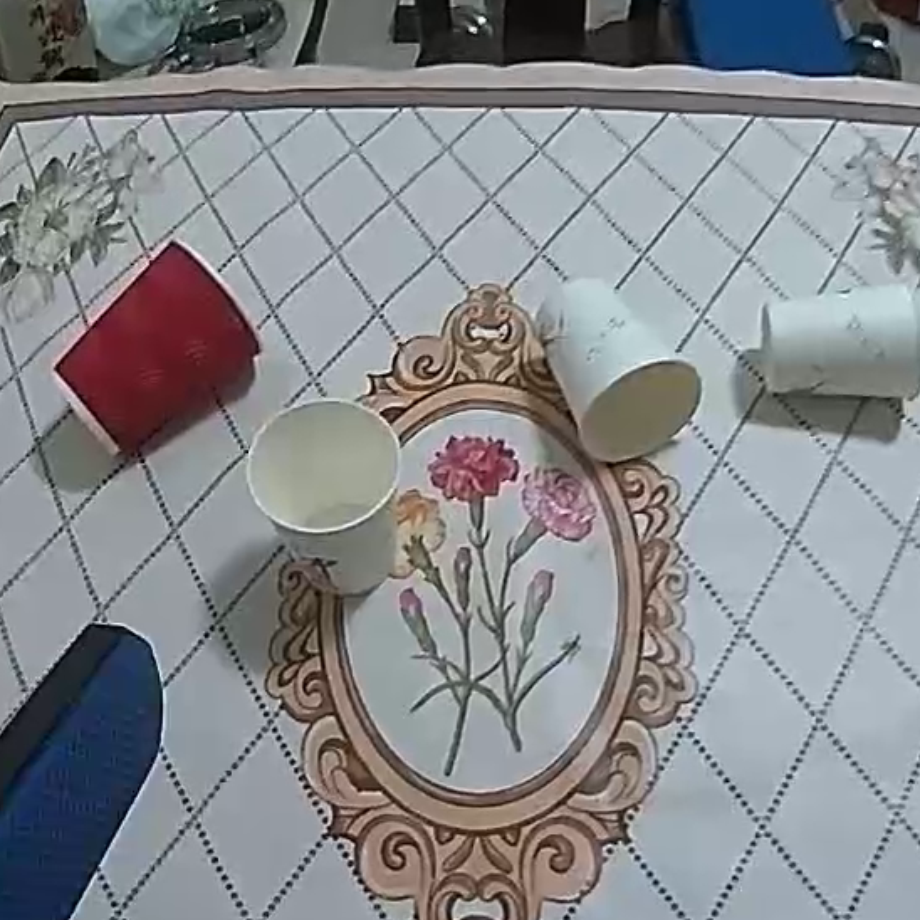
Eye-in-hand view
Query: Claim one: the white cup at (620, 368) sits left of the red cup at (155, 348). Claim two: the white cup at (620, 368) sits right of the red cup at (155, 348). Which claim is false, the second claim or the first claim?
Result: The first claim.
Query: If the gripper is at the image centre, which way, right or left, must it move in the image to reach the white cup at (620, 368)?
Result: Right.
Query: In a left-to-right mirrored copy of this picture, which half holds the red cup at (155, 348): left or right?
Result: Right.
